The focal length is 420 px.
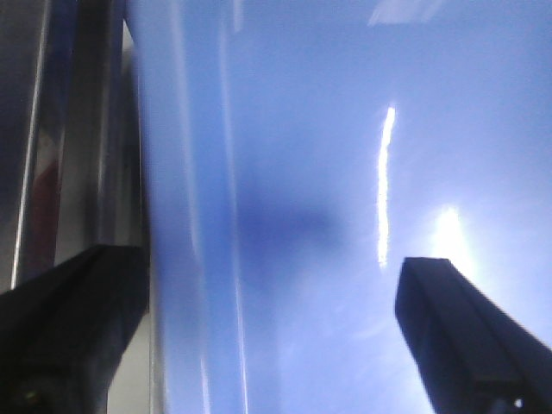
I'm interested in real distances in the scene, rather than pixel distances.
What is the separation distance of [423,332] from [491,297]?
10.7 centimetres

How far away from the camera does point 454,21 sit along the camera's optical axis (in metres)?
0.19

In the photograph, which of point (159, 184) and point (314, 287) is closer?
point (159, 184)

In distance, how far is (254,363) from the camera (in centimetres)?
18.5

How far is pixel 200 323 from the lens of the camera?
0.431 feet

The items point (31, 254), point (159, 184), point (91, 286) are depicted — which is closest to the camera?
point (91, 286)

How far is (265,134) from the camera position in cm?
18.6

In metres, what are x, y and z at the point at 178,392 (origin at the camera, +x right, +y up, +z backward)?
(-0.026, -0.060, -0.126)

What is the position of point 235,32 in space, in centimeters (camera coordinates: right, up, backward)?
(-1.3, 6.8, -18.7)

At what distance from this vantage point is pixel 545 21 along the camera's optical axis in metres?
0.20

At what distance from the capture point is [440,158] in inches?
7.72

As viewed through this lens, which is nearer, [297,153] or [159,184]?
[159,184]

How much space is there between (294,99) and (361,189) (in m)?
0.05

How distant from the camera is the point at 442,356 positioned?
0.09 metres

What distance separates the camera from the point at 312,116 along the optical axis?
0.19 meters

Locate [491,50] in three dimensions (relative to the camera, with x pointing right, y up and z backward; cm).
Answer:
(10.1, 6.2, -19.2)

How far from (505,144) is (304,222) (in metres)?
0.10

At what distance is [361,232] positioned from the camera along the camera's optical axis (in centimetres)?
18.6

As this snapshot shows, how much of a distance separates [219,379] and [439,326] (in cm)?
9.0

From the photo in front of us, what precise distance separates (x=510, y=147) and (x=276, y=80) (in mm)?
111

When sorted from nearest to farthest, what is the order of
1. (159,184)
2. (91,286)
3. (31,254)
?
(91,286), (159,184), (31,254)

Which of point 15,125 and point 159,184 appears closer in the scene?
point 159,184

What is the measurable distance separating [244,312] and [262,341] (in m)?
0.01
